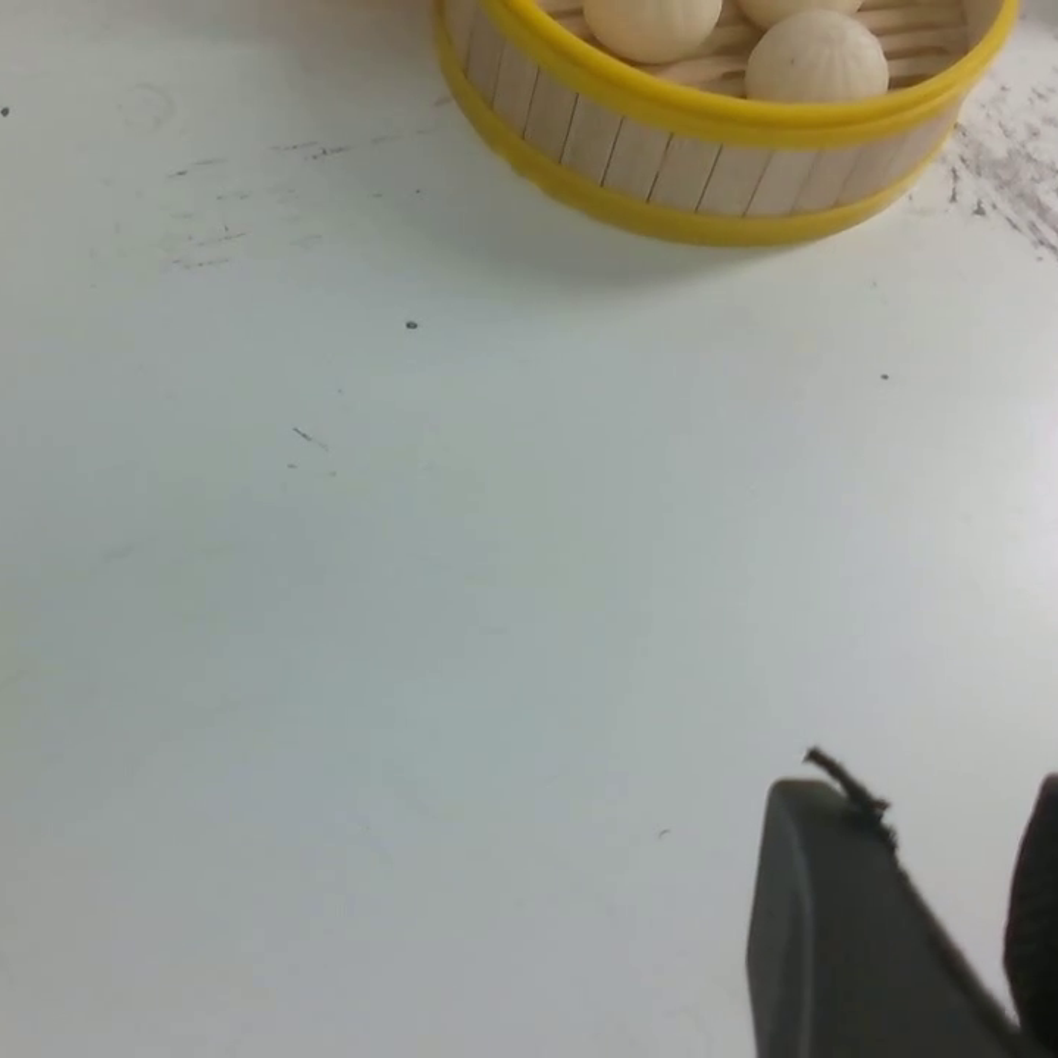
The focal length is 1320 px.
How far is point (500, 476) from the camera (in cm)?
46.1
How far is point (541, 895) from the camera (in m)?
0.395
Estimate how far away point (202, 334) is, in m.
0.477
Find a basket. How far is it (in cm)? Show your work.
Pixel: (688, 163)
Edge pixels: (470, 122), (952, 122)
Apparent span = 952 - 470 = 482 px
True span ≈ 18.2 cm
Depth = focal length · true span / apparent span = 1320 · 18.2 / 482 = 49.8 cm
